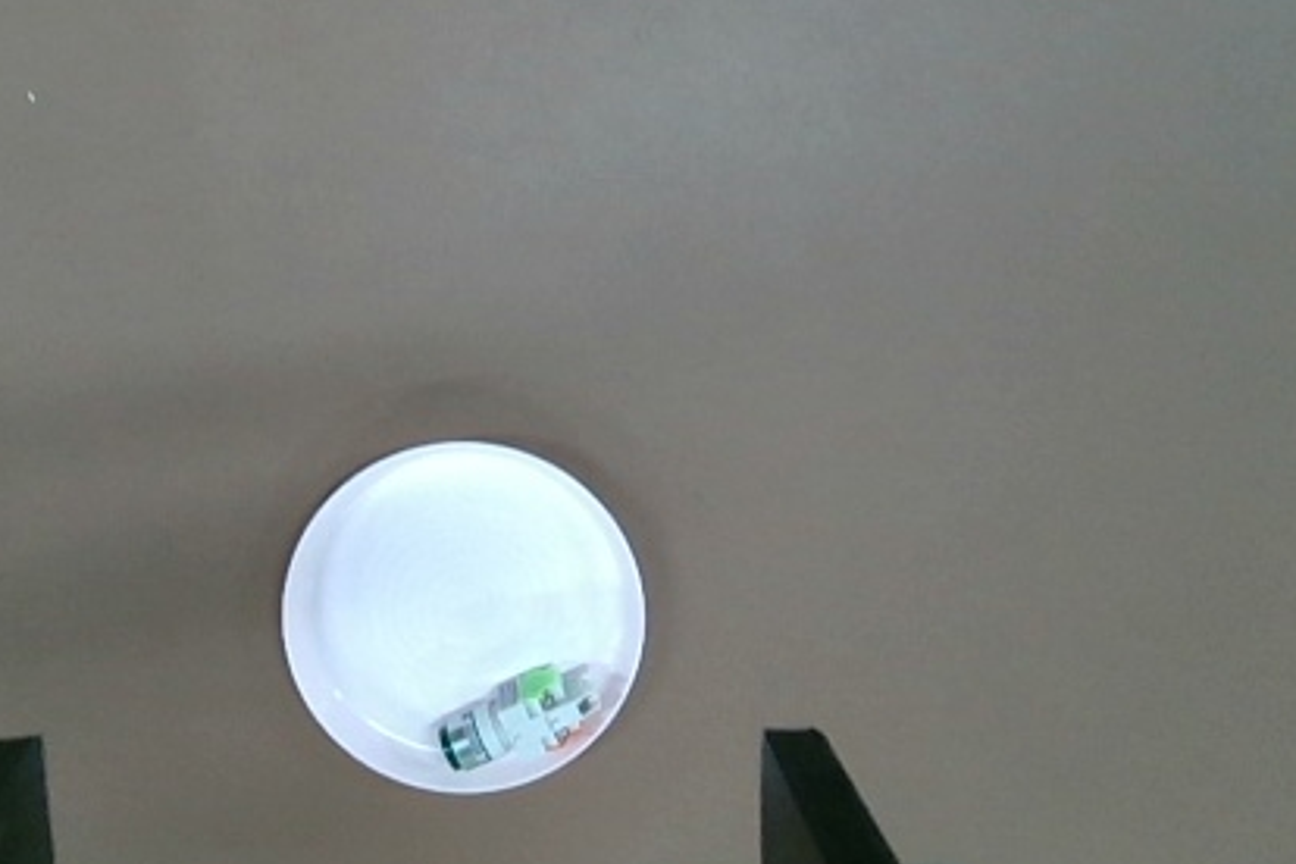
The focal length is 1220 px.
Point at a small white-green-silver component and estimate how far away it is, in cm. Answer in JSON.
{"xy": [524, 715], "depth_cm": 60.1}
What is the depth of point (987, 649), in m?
0.628
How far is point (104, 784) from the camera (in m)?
0.643
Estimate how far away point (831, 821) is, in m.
0.124
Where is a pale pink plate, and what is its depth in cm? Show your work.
Pixel: (452, 593)
Edges: (283, 618), (646, 618)
Span in pixels = 646 − 283 = 363 px
Real span ≈ 18.5 cm
Depth = focal length × real span ÷ span in pixels = 1220 × 18.5 ÷ 363 = 62.2 cm
